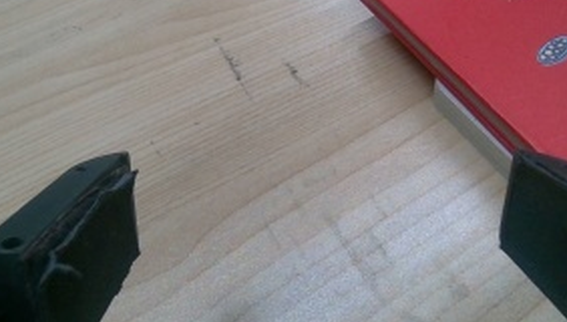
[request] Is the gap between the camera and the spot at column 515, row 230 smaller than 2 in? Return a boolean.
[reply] false
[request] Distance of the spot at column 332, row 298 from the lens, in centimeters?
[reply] 13.3 cm
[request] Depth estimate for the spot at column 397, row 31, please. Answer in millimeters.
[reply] 167 mm
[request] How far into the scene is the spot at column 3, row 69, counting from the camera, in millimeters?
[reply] 205 mm
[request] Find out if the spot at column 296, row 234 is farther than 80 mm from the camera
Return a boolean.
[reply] true
